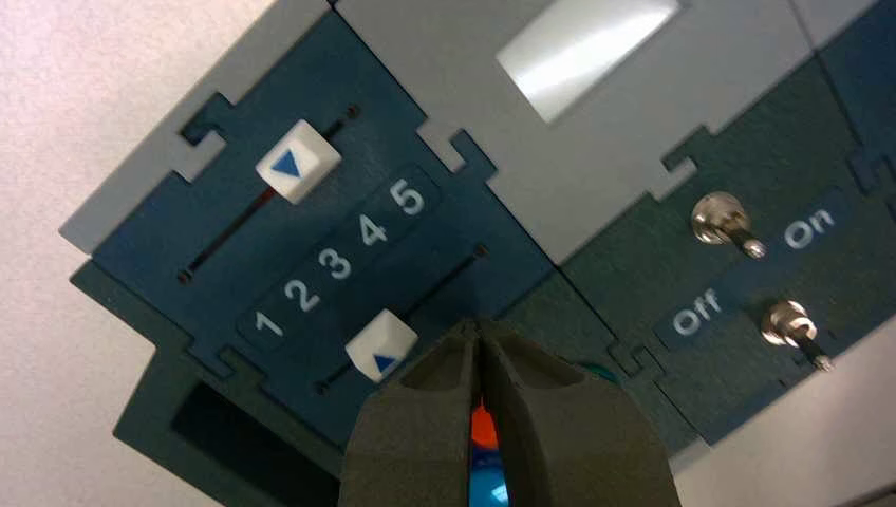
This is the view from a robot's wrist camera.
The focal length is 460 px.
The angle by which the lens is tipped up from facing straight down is 20°.
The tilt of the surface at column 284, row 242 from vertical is 89°.
